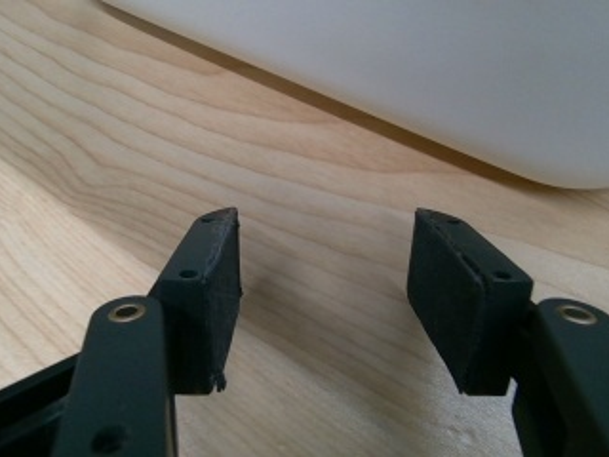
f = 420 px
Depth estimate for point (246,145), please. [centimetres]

I'd say 14.0 cm.

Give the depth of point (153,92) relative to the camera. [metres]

0.155 m, roughly.

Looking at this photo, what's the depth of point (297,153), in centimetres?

Point (297,153) sits about 13.8 cm away.

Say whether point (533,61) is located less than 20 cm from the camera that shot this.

Yes

